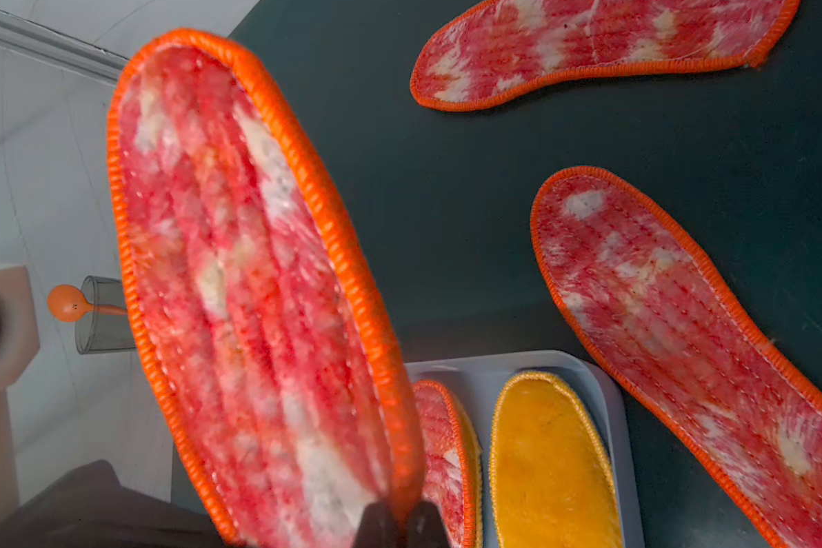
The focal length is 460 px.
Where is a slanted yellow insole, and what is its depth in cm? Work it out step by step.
Pixel: (552, 481)
Opposite edges: (500, 544), (620, 526)
Apparent span = √((620 − 500)² + (544 − 526)²) = 121 px
Actual span ≈ 6.9 cm
Depth = focal length × actual span / apparent span = 460 × 6.9 / 121 = 26.2 cm
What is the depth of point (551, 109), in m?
0.297
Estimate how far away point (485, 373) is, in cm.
30.0
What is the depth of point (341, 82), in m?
0.460
